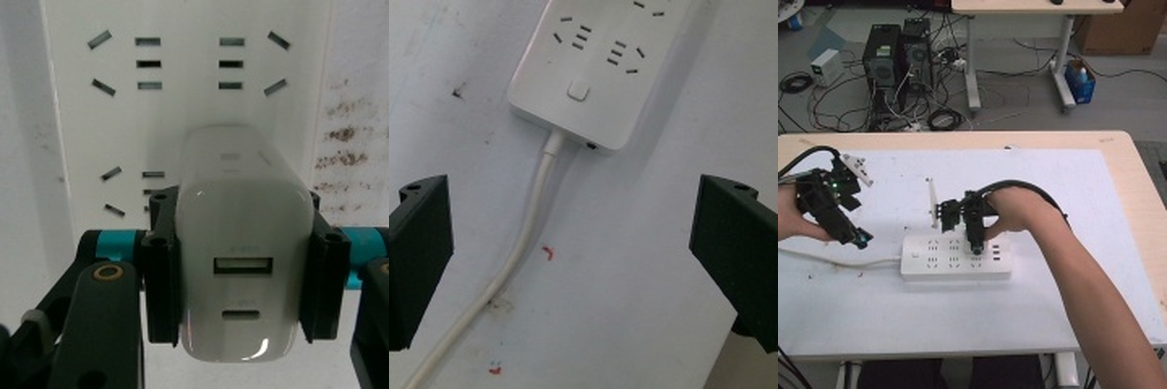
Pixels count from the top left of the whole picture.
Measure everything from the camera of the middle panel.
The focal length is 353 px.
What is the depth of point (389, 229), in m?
0.077
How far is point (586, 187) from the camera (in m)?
0.261
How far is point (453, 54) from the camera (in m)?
0.263
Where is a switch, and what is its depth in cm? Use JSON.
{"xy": [576, 90], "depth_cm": 23.0}
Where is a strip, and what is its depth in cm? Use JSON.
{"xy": [611, 65], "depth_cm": 23.2}
